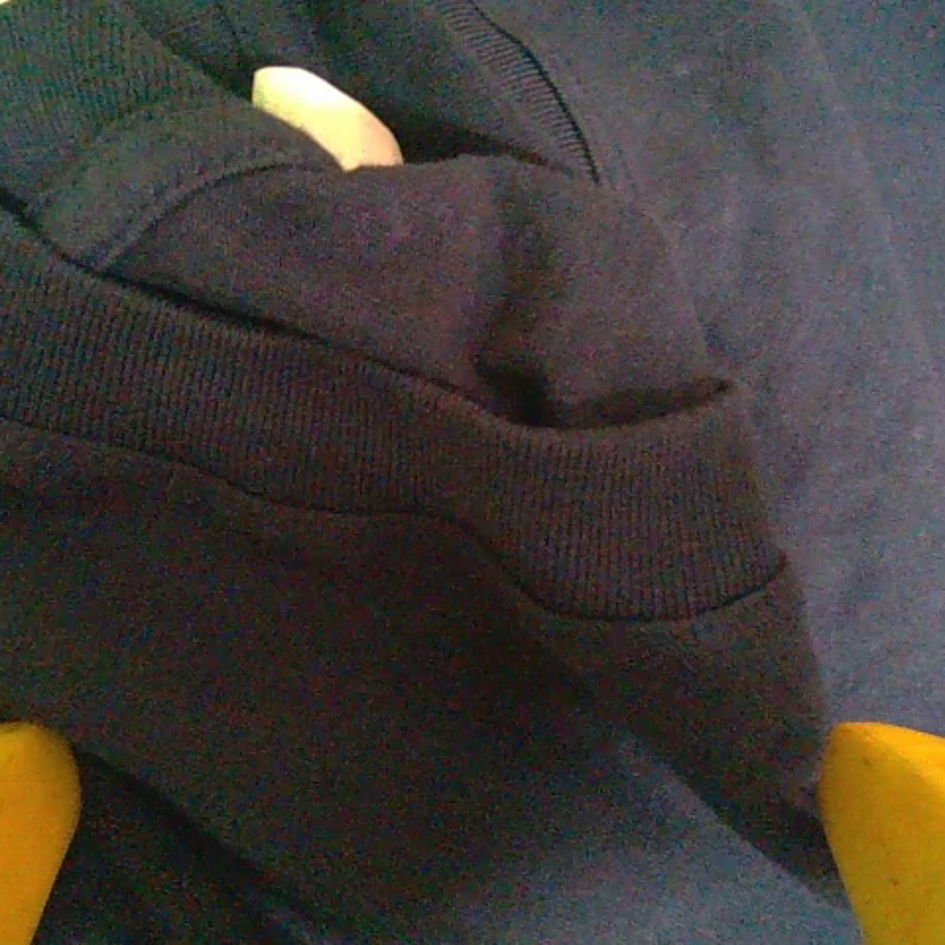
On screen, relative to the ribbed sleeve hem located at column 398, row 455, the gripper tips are lower.
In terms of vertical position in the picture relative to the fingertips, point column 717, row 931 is further down.
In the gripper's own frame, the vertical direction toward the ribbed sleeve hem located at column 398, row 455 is up.
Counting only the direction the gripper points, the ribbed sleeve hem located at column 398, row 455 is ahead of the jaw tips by 1.9 cm.
